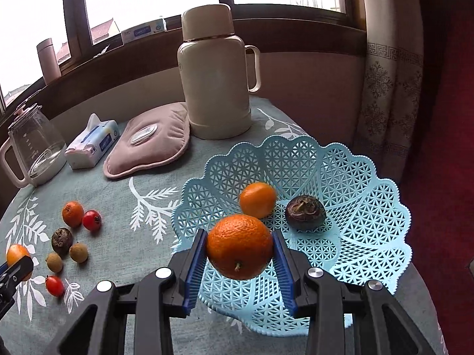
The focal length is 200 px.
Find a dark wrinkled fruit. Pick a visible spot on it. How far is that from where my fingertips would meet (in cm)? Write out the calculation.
Where the fingertips would meet: at (239, 240), depth ≈ 12.9 cm
Dark wrinkled fruit: at (305, 211), depth ≈ 19.1 cm
Ahead = object depth - fingertip depth = 19.1 - 12.9 = 6.2 cm
Right of the fingertips ≈ 6.5 cm
Down from the fingertips ≈ -1.0 cm
Total distance = √(ahead² + right² + down²) = √(6.2² + 6.5² + (-1.0)²) = 9.0 cm
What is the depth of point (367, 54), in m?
0.541
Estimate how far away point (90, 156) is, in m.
0.334
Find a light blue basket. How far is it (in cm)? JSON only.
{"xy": [359, 244], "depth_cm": 16.9}
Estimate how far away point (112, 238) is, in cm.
21.6
